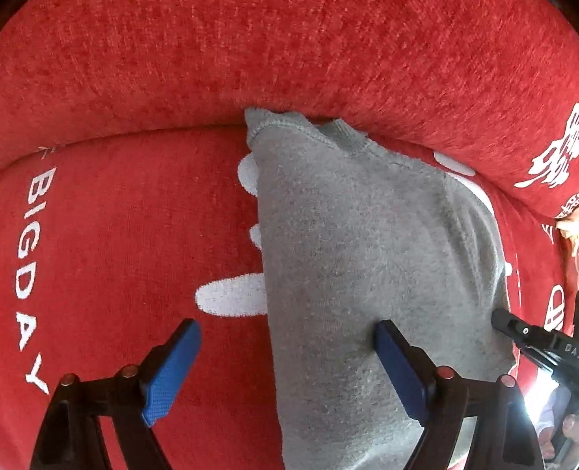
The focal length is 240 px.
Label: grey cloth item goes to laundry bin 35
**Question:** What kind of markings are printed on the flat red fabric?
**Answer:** White letters and rounded white shapes

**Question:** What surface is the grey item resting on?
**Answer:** It is resting on a soft red fabric surface with white printing.

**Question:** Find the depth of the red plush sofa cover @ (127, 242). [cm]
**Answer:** approximately 13.6 centimeters

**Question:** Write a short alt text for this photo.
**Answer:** A rumpled grey cloth item lies on soft red fabric with gripper parts in view.

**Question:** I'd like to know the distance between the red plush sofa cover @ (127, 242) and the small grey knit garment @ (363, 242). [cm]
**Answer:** approximately 14.7 centimeters

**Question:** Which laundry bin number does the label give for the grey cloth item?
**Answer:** The label says it goes to laundry bin 35.

